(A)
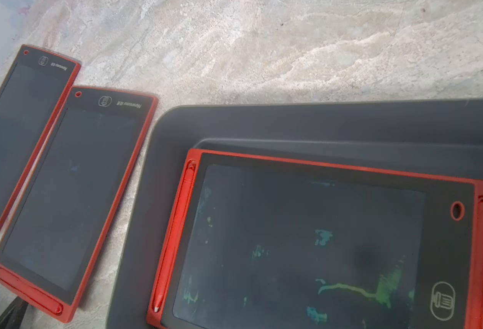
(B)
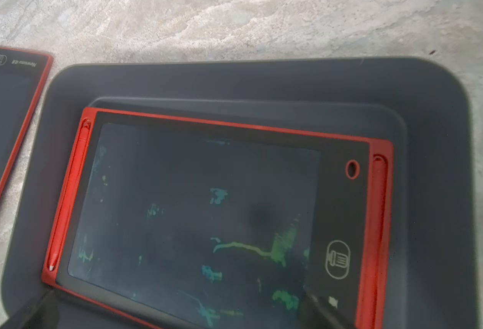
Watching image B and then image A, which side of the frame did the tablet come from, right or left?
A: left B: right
A
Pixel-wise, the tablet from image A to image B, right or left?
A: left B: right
A
